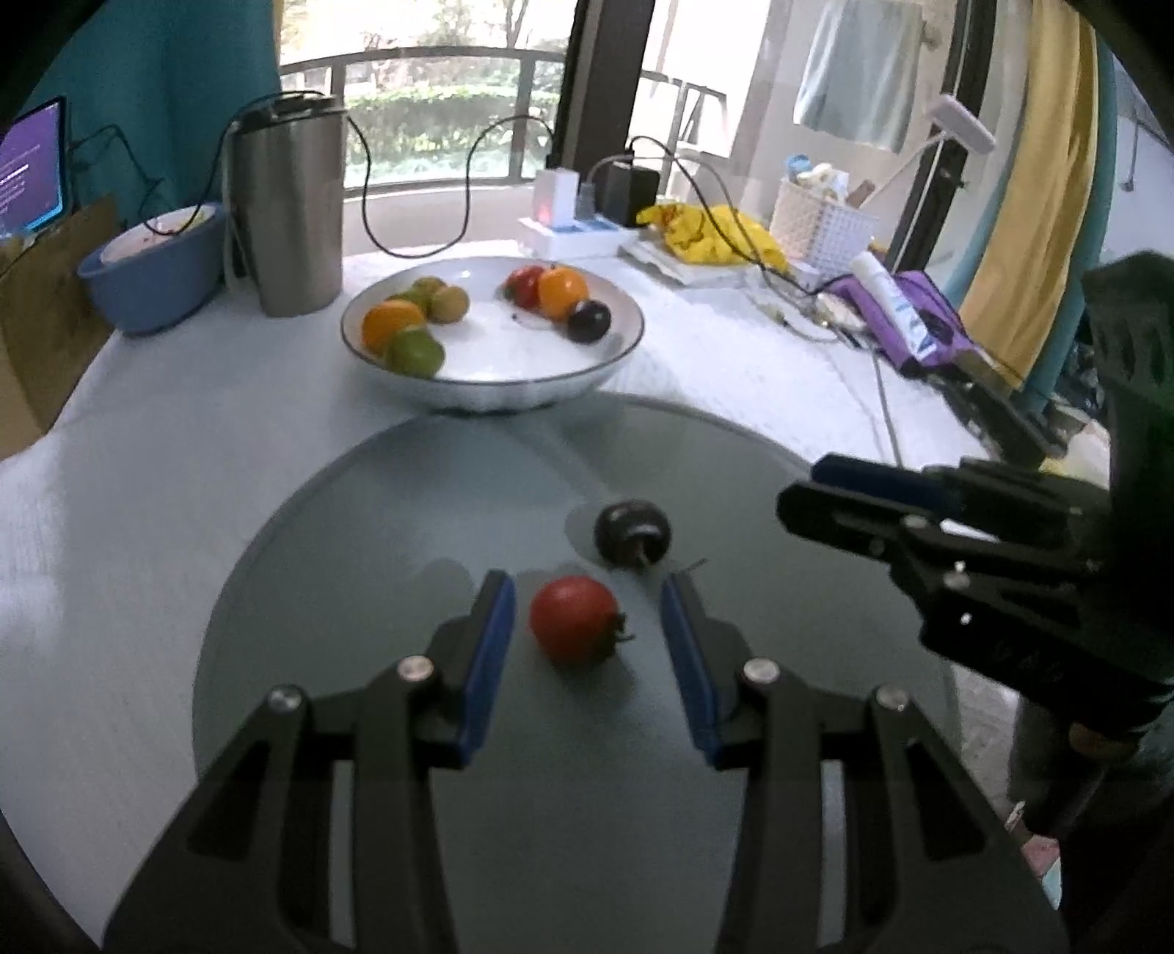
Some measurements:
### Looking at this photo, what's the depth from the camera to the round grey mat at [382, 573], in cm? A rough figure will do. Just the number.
15

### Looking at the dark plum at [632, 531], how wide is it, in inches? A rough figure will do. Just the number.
1

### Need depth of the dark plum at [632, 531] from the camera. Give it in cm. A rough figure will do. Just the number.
15

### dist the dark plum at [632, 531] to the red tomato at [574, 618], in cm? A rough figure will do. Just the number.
4

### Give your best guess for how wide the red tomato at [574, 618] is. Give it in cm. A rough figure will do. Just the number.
3

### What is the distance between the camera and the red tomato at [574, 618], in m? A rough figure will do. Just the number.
0.13

